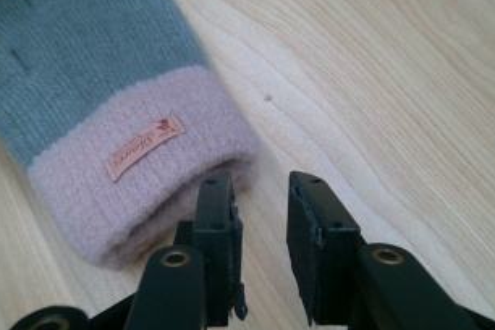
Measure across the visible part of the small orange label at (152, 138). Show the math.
Actual size: about 3.1 cm
Opposite edges: (107, 171), (178, 120)
Size in pixels = sqrt((178 - 107)^2 + (171 - 120)^2) = 87 px
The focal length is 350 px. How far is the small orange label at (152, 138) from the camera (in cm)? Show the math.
Depth = focal length * actual size / size in pixels = 350 * 3.1 / 87 = 12.5 cm
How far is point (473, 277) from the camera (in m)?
0.154
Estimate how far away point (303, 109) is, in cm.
17.8
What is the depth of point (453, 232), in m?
0.160
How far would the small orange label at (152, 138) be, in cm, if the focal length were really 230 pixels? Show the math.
Depth = focal length * actual size / size in pixels = 230 * 3.1 / 87 = 8.2 cm
